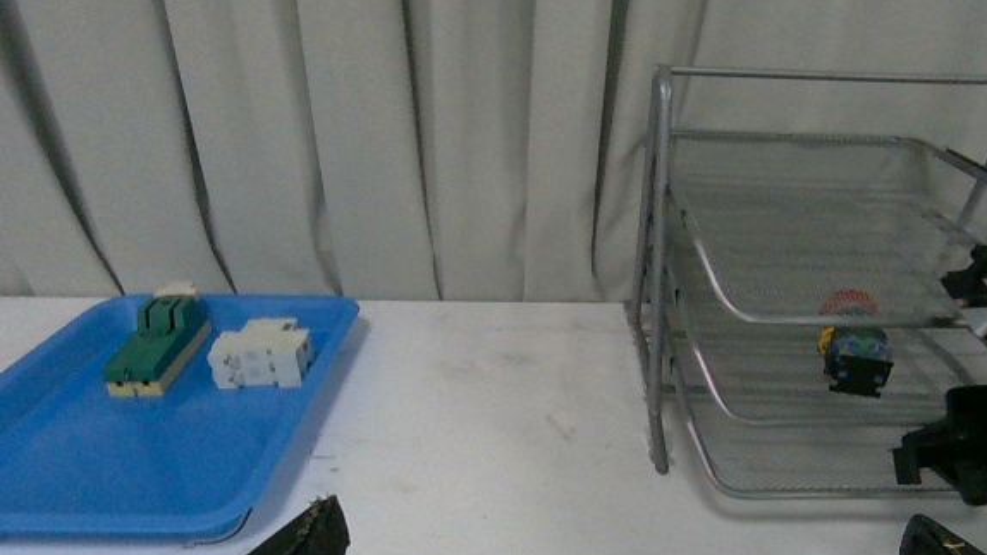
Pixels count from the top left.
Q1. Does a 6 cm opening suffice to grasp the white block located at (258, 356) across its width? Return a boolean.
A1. False

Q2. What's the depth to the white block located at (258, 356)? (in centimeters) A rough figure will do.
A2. About 58 cm

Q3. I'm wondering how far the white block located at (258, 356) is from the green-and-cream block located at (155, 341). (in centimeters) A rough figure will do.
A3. About 11 cm

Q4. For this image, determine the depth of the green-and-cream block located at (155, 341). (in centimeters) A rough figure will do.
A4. About 61 cm

